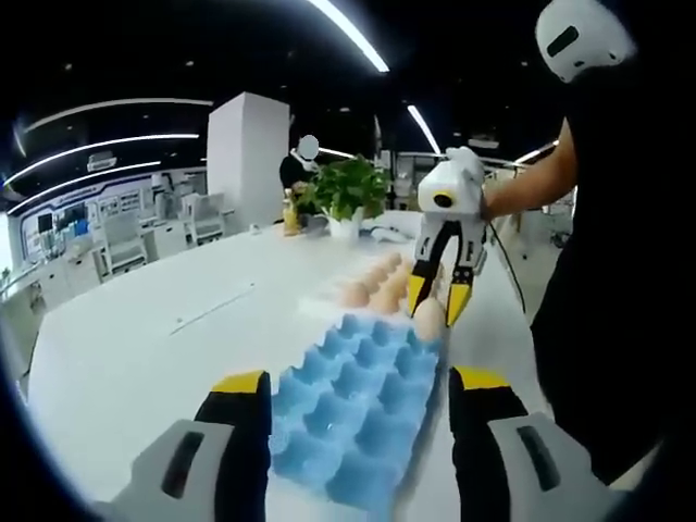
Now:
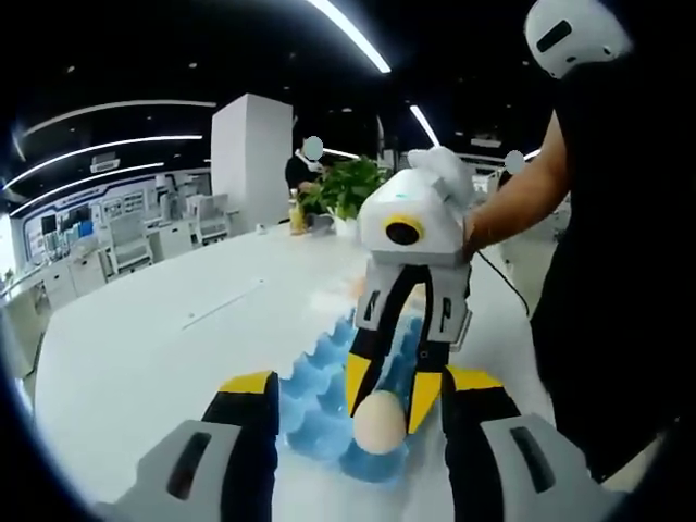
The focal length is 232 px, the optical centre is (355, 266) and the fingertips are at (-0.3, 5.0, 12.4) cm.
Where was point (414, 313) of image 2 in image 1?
[409, 323]
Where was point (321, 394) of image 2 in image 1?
[308, 413]
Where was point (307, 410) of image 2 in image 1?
[292, 430]
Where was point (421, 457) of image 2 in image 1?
[414, 479]
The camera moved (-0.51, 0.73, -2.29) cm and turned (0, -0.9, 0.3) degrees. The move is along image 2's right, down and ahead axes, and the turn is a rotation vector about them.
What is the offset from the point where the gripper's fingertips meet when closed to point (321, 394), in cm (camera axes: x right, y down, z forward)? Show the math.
Match in image 1: (308, 413)
Lens distortion: too large to triangulate
Depth: about 19.4 cm
Right of the camera: about -3.2 cm
Down from the camera: about 12.1 cm
From the fingertips = (right, down, depth) - fingertips = (-3.2, 12.1, 19.4) - (-0.3, 5.0, 12.4) = (-2.9, 7.1, 7.0) cm
If I closed now, would that point be between the fingertips? no
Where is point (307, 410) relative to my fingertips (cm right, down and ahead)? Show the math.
Match in image 1: (292, 430)
Lens distortion: too large to triangulate
Depth: about 17.3 cm
Right of the camera: about -4.2 cm
Down from the camera: about 12.7 cm
From the fingertips = (right, down, depth) - fingertips = (-4.2, 12.7, 17.3) - (-0.3, 5.0, 12.4) = (-3.9, 7.7, 4.9) cm
If I closed now, would that point be between the fingertips? no
